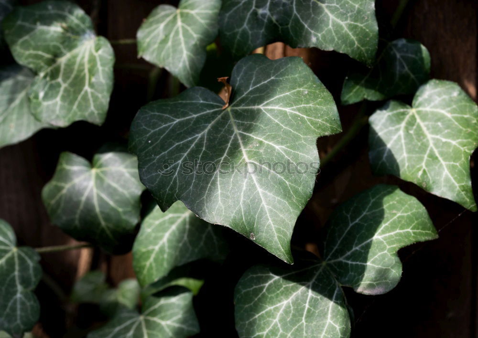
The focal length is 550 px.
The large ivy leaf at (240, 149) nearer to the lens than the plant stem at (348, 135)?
Yes.
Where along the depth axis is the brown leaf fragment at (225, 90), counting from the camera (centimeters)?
The depth is 17.1 centimetres.
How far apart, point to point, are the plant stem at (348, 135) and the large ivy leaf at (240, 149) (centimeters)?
It's about 6.3 centimetres.
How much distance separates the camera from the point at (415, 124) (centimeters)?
It's 18.3 centimetres away.
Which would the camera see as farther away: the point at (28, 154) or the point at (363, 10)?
The point at (28, 154) is farther.
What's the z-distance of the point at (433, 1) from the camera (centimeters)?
Roughly 19.1 centimetres from the viewpoint.
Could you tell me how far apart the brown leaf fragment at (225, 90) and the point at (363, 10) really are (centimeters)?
I get 4.9 centimetres.
